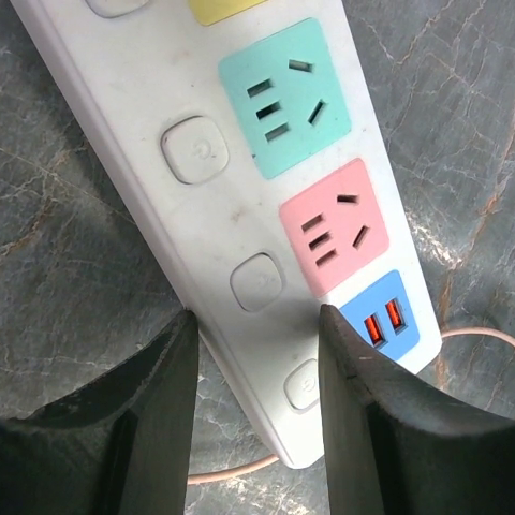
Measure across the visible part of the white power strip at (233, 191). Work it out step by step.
True size ~ 7.7 cm
Edge pixels: (147, 240), (374, 113)
Apparent size = sqrt((374 - 147)**2 + (240 - 113)**2) = 260 px
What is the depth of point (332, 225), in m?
0.142
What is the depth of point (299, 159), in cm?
13.2
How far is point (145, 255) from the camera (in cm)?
14.9
